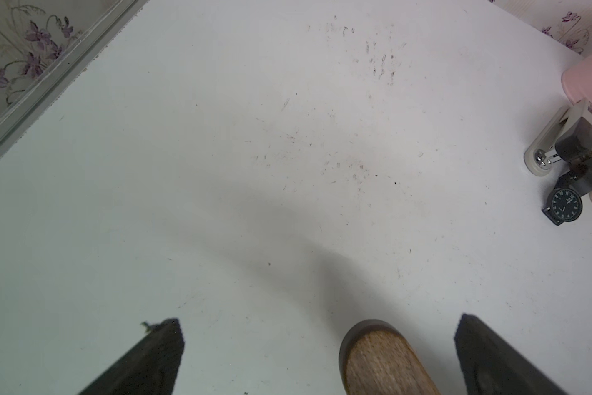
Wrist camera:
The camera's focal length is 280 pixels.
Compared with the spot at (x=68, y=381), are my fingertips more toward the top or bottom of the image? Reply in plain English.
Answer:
The fingertips are closer to the top edge than the spot at (x=68, y=381).
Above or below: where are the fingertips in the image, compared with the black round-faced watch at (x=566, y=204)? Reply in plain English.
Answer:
The fingertips appear below the black round-faced watch at (x=566, y=204) in the image.
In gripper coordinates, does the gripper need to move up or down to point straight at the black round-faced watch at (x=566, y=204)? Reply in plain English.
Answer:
In the gripper's own frame, the vertical direction toward the black round-faced watch at (x=566, y=204) is down.
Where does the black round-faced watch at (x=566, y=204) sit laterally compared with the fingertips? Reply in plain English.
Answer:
To be in line with the black round-faced watch at (x=566, y=204), the fingertips should slide 12.2 in right.
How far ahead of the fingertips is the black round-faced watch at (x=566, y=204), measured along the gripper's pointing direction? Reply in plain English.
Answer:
Counting only the direction the gripper points, the black round-faced watch at (x=566, y=204) is ahead of the jaw tips by 9.3 in.
